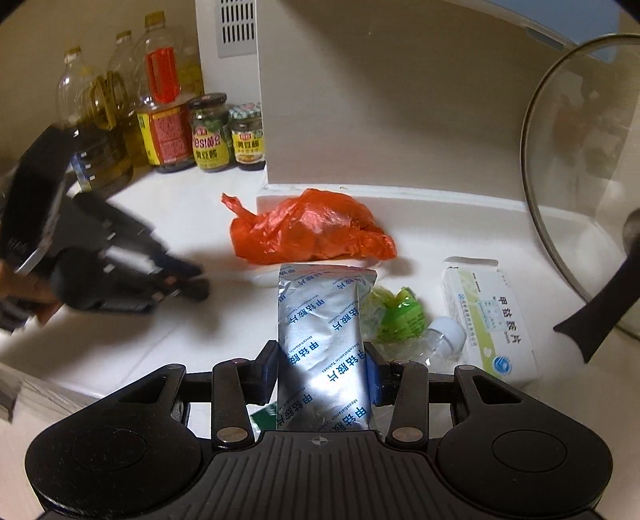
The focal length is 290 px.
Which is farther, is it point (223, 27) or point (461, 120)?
point (223, 27)

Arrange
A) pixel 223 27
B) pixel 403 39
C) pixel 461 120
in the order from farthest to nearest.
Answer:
pixel 223 27 > pixel 461 120 > pixel 403 39

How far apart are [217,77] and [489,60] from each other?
1.328 feet

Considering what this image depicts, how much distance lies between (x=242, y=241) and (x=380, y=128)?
17.2 centimetres

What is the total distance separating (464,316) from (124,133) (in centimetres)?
57.6

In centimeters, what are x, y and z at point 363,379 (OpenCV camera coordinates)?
(1.9, 4.1, 11.3)

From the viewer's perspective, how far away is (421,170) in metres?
0.281

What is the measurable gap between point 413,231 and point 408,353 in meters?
0.158

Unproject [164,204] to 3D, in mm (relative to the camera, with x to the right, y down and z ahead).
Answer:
(-224, -108, 393)

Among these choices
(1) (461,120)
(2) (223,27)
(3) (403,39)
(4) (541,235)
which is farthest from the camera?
(2) (223,27)

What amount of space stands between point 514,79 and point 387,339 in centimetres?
27.7

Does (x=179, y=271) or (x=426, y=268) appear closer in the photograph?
(x=179, y=271)

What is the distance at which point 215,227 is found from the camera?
34.8 centimetres

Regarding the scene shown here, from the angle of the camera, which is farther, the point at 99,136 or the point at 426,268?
the point at 99,136

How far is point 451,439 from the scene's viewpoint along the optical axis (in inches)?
2.07

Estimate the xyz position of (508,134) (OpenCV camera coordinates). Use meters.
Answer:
(0.201, -0.149, 0.238)

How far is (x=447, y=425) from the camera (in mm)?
171

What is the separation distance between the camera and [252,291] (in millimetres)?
280

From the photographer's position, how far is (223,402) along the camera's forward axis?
0.069 meters

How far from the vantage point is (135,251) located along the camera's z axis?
234 millimetres

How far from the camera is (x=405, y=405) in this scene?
6.8cm

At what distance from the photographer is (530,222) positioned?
0.302 meters

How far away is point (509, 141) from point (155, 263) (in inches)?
14.62
